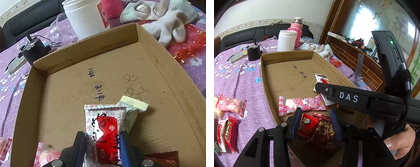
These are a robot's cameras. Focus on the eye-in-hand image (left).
How far from the camera would you say the white jar at (85, 14) is, in centimetres? -> roughly 28.5 centimeters
How much larger is the depth of the shallow cardboard tray at (169, 90) than that of the white-and-red packet at (105, 138), in centimetres? -> roughly 5.1 centimeters
Work out how far the point at (14, 34) is from the camera's viewpoint. I need it in centimetres. -> roughly 135.6 centimeters
Could you estimate how far the point at (110, 82) is from the camera, in centimetres? -> roughly 20.3 centimeters
